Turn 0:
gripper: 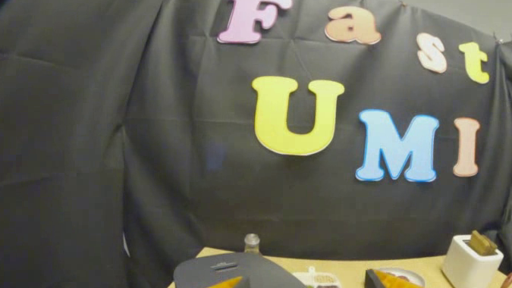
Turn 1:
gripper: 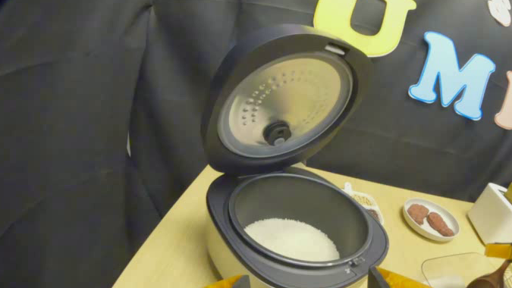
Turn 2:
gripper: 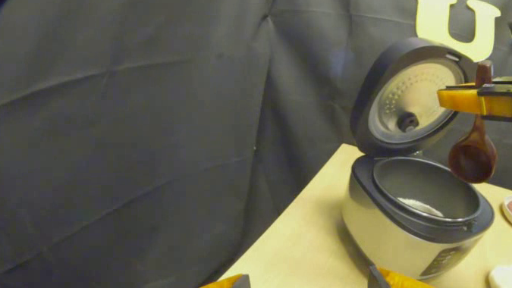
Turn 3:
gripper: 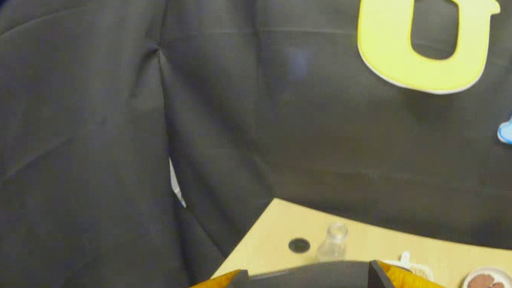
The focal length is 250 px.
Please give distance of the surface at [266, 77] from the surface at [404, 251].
Around 26.8 inches.
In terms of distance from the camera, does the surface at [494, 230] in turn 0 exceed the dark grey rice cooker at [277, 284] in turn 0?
Yes.
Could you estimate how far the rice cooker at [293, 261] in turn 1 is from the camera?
Around 10.2 inches.
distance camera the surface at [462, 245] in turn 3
Around 19.3 inches.
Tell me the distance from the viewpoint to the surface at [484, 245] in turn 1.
Around 18.6 inches.
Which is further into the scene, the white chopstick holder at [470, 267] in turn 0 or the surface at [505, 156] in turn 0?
The surface at [505, 156] in turn 0.
